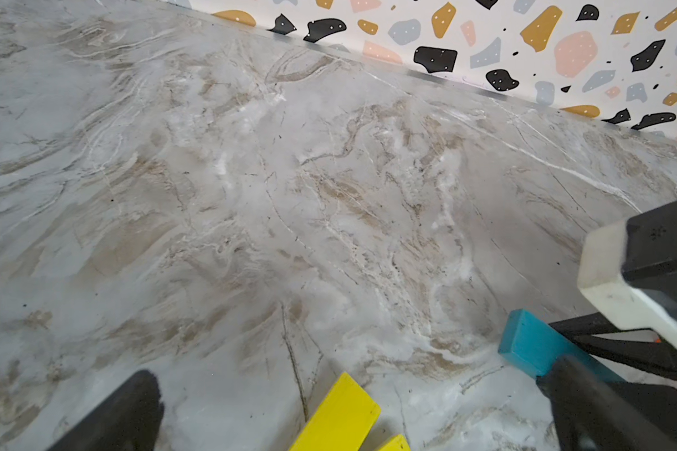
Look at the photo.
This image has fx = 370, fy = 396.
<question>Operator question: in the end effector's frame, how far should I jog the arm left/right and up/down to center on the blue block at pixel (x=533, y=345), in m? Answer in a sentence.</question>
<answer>The gripper should go 0.118 m to the right and 0.103 m down.</answer>
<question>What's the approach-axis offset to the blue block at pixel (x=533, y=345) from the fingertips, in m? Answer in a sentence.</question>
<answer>That'd be 0.098 m.</answer>
